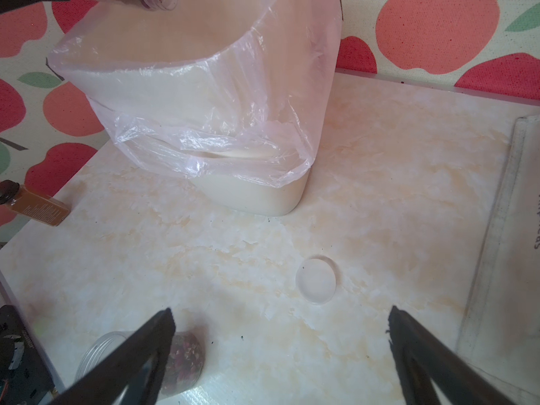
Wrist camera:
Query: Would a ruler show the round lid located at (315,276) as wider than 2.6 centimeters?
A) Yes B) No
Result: A
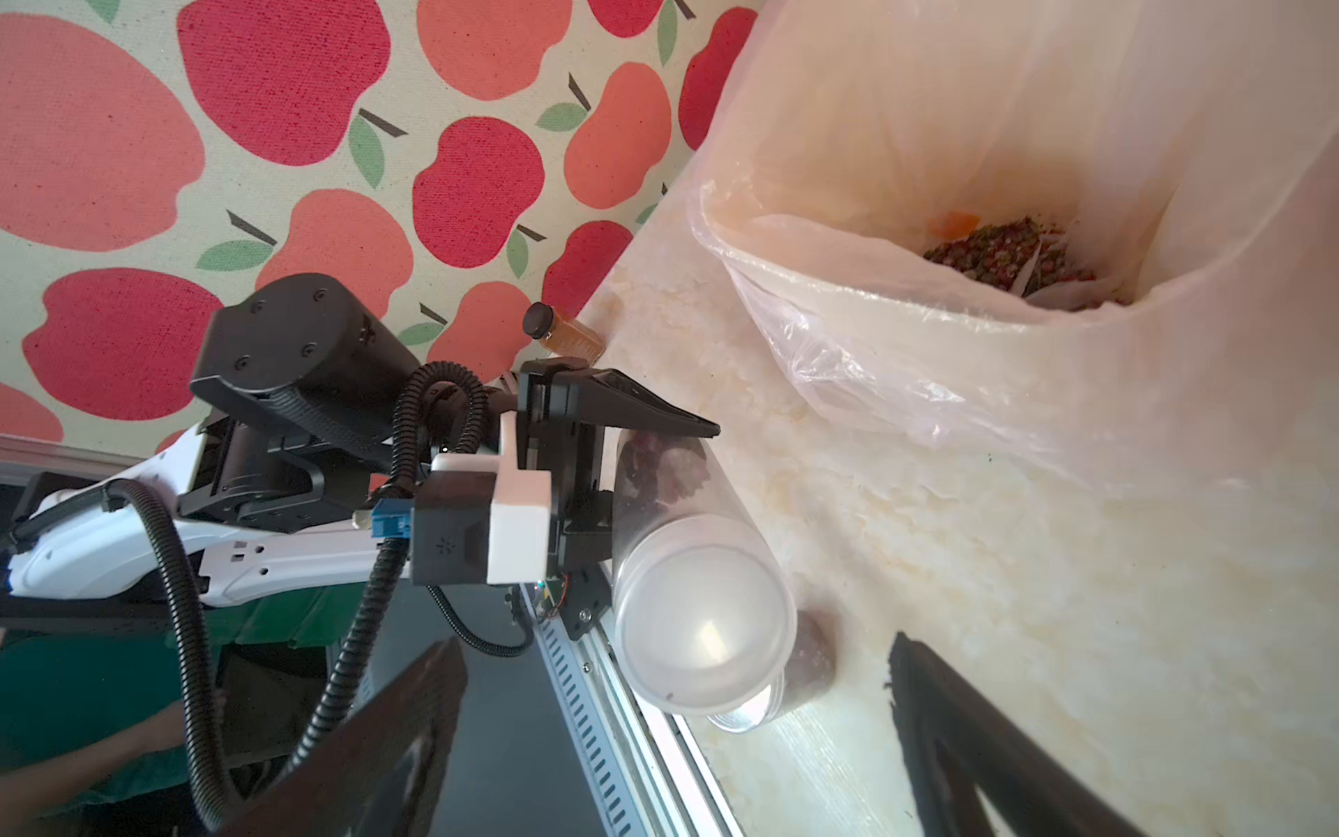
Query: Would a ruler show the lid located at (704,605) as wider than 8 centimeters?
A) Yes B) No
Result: B
